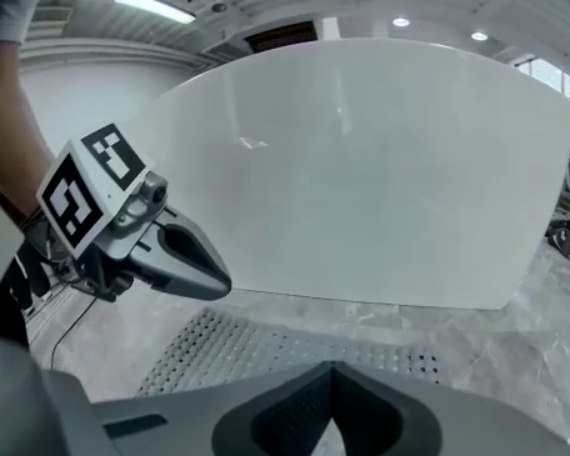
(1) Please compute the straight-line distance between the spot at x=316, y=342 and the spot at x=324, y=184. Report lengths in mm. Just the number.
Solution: 340
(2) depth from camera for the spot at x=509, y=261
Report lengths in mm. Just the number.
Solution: 244
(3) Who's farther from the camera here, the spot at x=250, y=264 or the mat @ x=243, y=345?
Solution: spot at x=250, y=264
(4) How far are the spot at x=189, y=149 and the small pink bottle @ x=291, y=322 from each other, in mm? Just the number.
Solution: no small pink bottle in view
